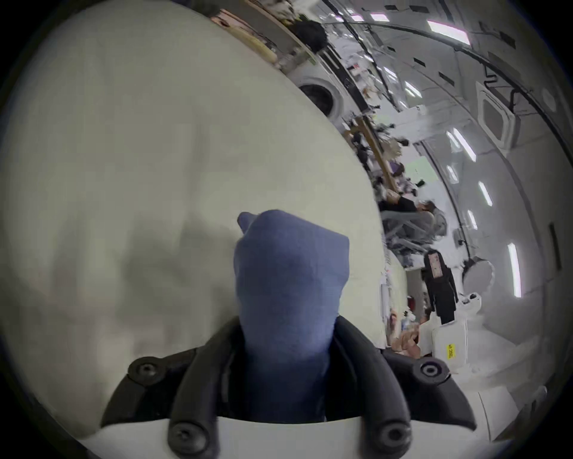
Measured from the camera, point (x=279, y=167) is 12.6 inches away.
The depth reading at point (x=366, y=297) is 20.9 inches.
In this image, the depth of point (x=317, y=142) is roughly 21.5 inches.
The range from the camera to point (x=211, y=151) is 8.1 inches.
